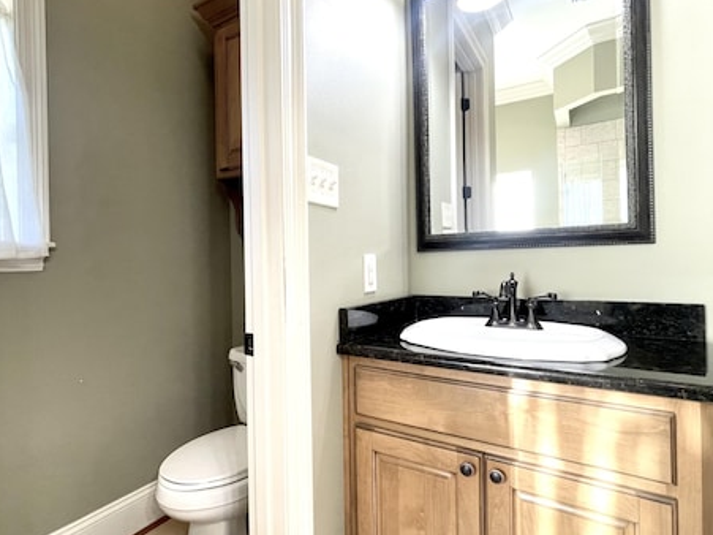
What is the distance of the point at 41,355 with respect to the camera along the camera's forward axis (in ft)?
4.46

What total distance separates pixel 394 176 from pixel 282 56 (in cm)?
67

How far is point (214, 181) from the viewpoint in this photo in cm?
206

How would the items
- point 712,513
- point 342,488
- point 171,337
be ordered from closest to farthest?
point 712,513 < point 342,488 < point 171,337

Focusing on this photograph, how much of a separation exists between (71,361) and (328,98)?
1.37m

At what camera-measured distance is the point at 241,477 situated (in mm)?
1399

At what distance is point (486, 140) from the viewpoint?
59.3 inches

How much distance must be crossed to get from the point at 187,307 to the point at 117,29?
1.28 metres

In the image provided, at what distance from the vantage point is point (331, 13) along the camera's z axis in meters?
1.14

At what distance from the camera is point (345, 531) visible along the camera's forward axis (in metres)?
1.19

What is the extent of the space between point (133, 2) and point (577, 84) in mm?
1810

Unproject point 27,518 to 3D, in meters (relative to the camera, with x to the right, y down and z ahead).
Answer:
(-1.17, 0.89, 1.31)

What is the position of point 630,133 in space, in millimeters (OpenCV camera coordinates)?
(797, -400, 1286)

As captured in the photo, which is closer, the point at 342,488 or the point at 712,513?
the point at 712,513

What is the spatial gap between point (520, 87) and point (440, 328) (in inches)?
34.5

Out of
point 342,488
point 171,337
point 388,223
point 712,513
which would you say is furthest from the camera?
point 171,337

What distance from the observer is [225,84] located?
1.79 metres

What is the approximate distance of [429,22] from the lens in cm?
156

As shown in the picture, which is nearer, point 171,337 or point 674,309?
point 674,309

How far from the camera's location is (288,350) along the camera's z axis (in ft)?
3.20

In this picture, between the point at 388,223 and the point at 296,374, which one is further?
the point at 388,223

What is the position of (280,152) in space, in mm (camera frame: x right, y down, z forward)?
(-192, -283, 961)

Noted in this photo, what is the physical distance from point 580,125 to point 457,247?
535 mm
